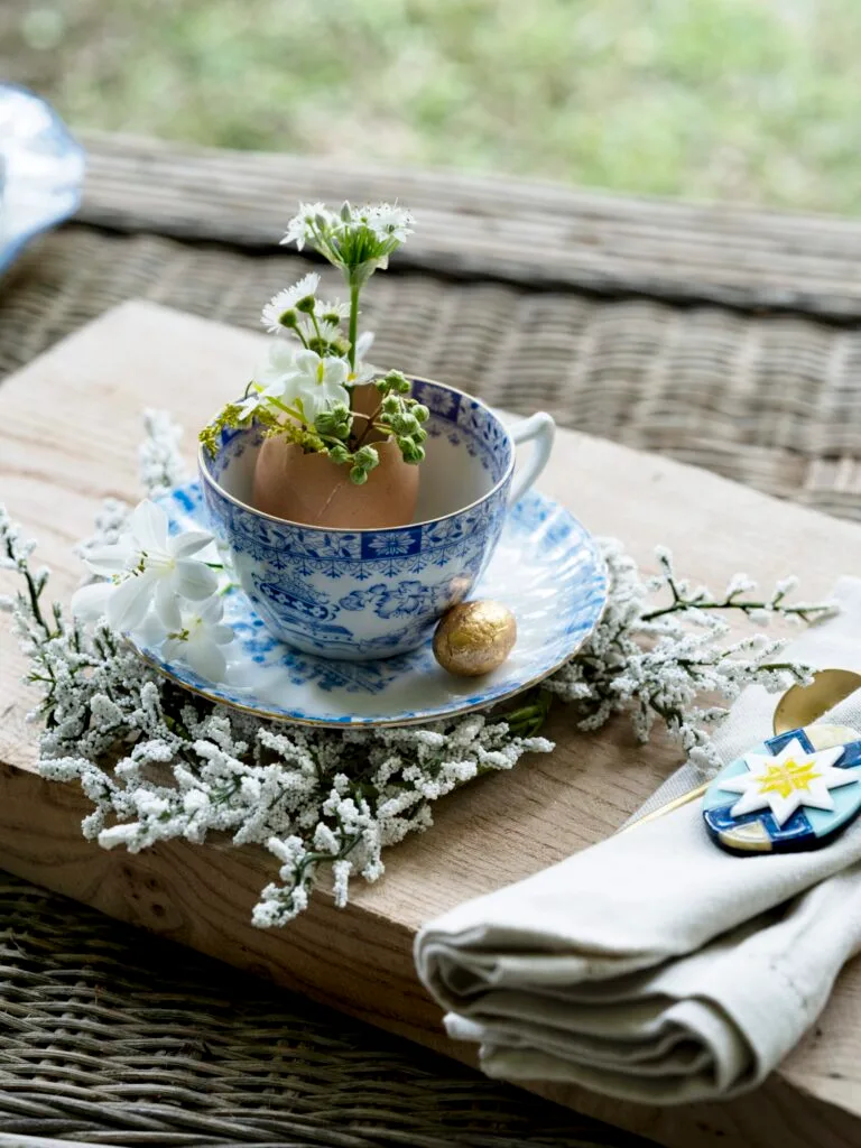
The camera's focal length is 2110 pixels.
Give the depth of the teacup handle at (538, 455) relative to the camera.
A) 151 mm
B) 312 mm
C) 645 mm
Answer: C
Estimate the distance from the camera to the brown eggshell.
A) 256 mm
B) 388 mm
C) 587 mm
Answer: C
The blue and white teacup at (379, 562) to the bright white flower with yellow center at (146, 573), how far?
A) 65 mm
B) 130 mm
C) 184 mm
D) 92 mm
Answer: A
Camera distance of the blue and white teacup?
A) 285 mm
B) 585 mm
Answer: B
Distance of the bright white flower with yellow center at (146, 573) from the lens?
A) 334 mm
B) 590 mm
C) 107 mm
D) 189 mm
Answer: B
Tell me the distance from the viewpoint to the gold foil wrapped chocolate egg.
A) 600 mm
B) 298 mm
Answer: A
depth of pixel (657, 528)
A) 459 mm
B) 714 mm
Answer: B
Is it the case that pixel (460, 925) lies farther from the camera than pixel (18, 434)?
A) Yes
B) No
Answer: B
